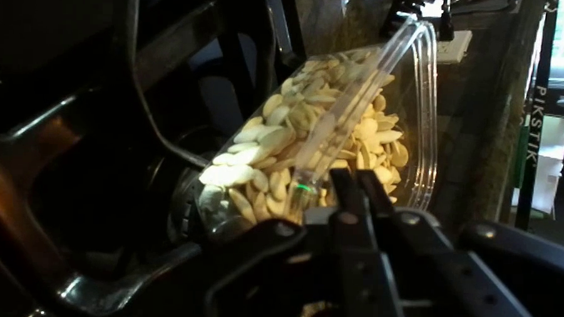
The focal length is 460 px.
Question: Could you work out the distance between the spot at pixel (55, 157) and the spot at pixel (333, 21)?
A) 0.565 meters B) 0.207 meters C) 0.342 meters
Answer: C)

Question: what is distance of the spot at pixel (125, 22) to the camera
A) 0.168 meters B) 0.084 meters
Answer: A)

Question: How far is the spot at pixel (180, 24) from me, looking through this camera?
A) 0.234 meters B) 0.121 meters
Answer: A)

